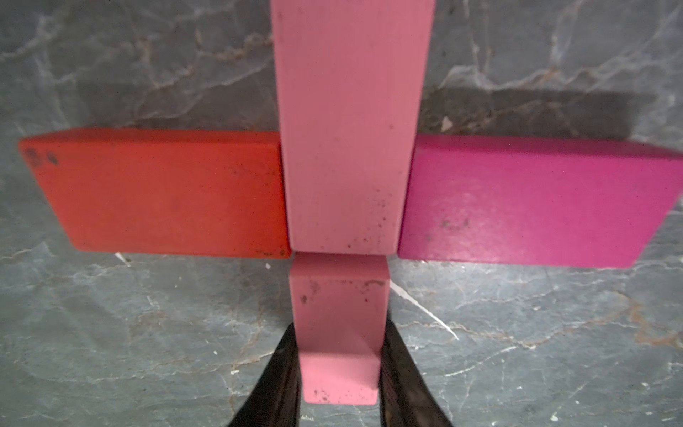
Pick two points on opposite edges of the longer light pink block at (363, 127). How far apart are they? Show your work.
Real size ~ 2.8 cm
Edges: (279, 127), (416, 127)
Apparent size = 416 - 279 = 137 px
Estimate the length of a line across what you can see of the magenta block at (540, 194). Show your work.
Real size ~ 3.0 cm
Edges: (538, 264), (543, 139)
Apparent size = sqrt((543 - 538)**2 + (264 - 139)**2) = 125 px
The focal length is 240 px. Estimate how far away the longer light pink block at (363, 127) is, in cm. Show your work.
Distance = focal length * real size / apparent size = 240 * 2.8 / 137 = 4.9 cm
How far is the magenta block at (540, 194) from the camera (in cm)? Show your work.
Distance = focal length * real size / apparent size = 240 * 3.0 / 125 = 5.8 cm
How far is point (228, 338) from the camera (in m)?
0.10
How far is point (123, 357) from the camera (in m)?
0.11
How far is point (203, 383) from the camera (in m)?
0.12
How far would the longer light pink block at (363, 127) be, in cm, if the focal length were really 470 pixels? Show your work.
Distance = focal length * real size / apparent size = 470 * 2.8 / 137 = 9.6 cm
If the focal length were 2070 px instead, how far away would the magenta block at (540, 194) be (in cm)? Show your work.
Distance = focal length * real size / apparent size = 2070 * 3.0 / 125 = 49.7 cm
